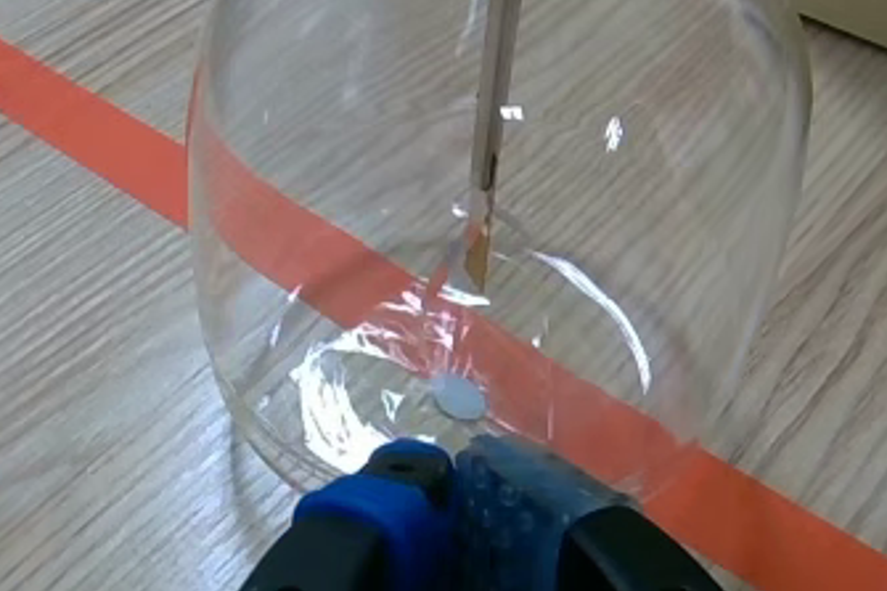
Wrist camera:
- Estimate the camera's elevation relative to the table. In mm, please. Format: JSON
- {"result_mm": 157}
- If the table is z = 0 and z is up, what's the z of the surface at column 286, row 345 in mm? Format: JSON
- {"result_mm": 40}
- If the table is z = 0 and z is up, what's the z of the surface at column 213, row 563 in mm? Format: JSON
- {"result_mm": 0}
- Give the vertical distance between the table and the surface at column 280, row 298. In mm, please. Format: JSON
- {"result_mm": 47}
